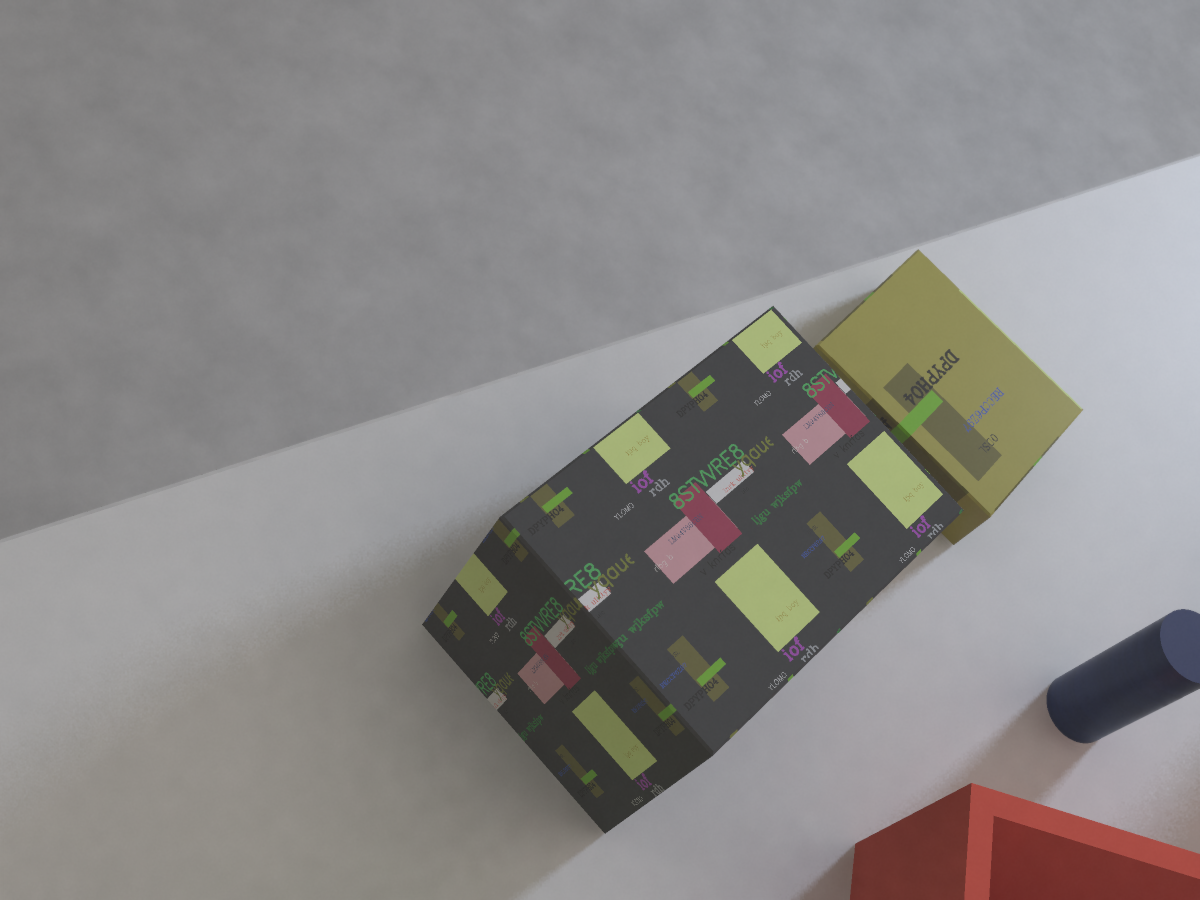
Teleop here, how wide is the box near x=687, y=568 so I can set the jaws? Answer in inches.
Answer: Just about 3.5 inches.
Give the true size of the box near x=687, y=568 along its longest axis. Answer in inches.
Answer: I'd put the box near x=687, y=568 at 6.0 inches.
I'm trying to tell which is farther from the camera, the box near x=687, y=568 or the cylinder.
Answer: I'd go with the cylinder.
